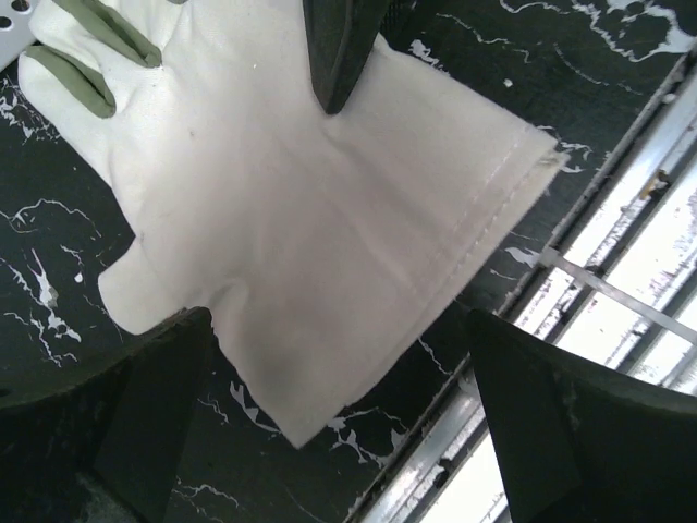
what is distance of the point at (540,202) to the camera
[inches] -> 7.3
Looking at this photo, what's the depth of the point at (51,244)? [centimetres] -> 25.0
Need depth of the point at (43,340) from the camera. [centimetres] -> 25.0
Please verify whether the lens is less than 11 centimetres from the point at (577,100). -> No.
